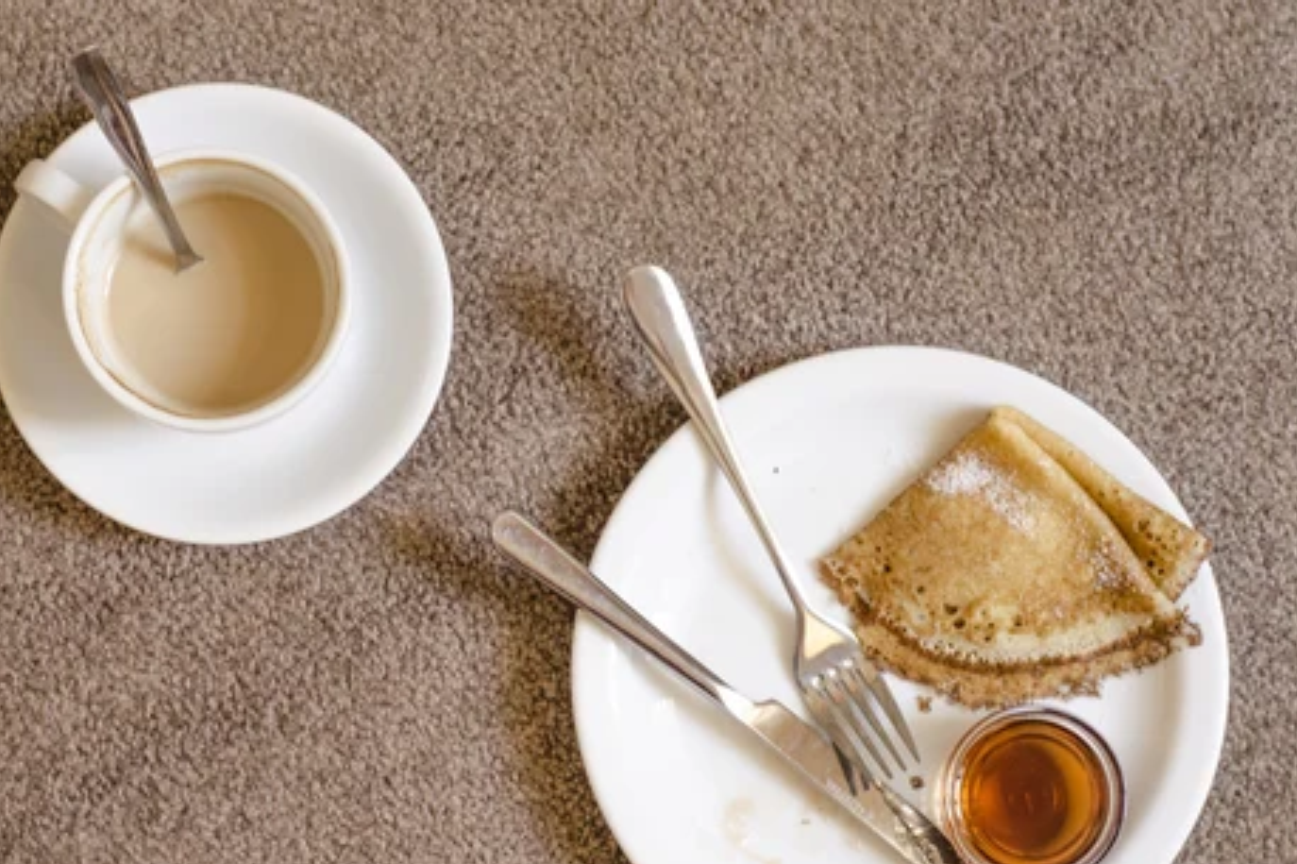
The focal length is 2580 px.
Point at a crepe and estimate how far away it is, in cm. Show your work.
Location: (1018, 570)
Edges: (825, 576), (1199, 565)
Size in the image = sqrt((1199 - 825)^2 + (576 - 565)^2) = 374 px
Real size: about 12.4 cm
Distance from the camera = focal length * real size / size in the image = 2580 * 12.4 / 374 = 85.5 cm
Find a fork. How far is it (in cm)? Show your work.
Location: (822, 641)
Edges: (635, 273), (890, 777)
Size in the image = sqrt((890 - 635)^2 + (777 - 273)^2) = 565 px
Real size: about 18.8 cm
Distance from the camera = focal length * real size / size in the image = 2580 * 18.8 / 565 = 85.8 cm
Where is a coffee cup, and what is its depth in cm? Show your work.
Location: (210, 304)
Edges: (15, 188), (335, 355)
Size in the image = sqrt((335 - 15)^2 + (355 - 188)^2) = 361 px
Real size: about 11.4 cm
Distance from the camera = focal length * real size / size in the image = 2580 * 11.4 / 361 = 81.5 cm
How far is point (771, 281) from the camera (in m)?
0.87
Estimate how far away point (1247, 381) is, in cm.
87.7
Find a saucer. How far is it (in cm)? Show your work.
Location: (290, 443)
Edges: (46, 465), (426, 205)
Size in the image = sqrt((426 - 46)^2 + (465 - 205)^2) = 460 px
Real size: about 14.8 cm
Distance from the camera = focal length * real size / size in the image = 2580 * 14.8 / 460 = 83.0 cm
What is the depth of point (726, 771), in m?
0.86
